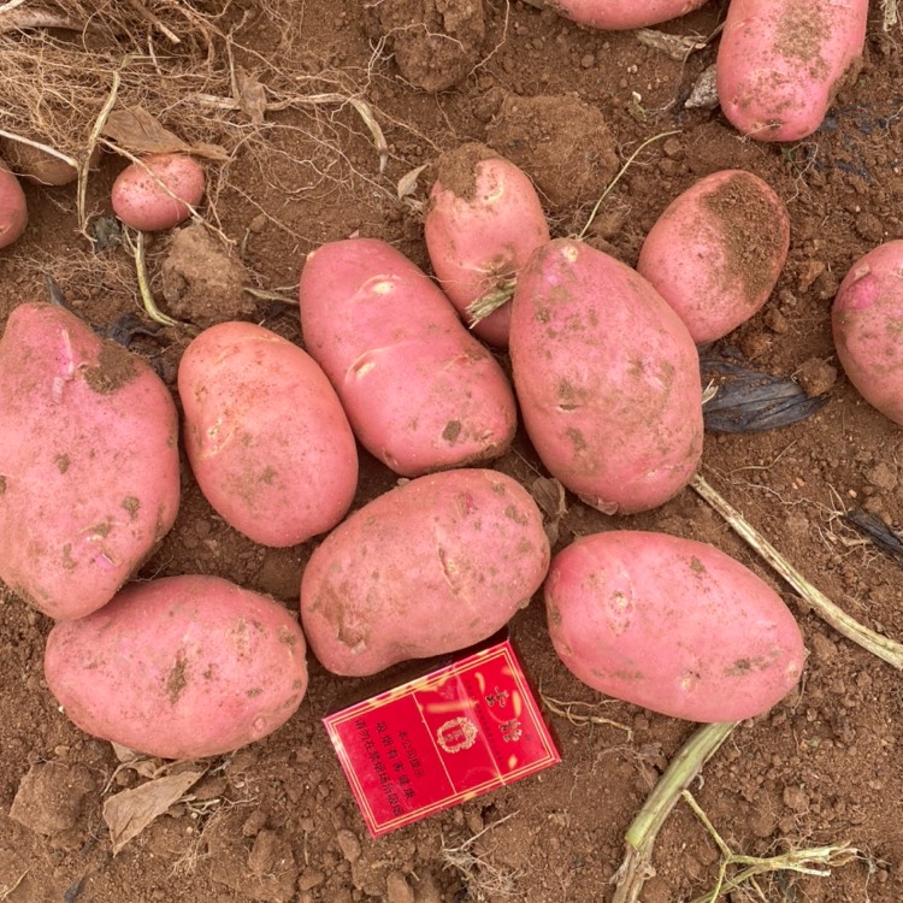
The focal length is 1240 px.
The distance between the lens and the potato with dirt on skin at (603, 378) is 20.3 inches.
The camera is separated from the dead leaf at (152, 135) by 22.8 inches.
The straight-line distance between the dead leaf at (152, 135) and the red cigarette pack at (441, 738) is 12.0 inches.
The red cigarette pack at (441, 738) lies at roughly 21.0 inches from the camera.
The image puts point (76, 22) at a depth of 23.0 inches.
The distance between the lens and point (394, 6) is 22.9 inches.
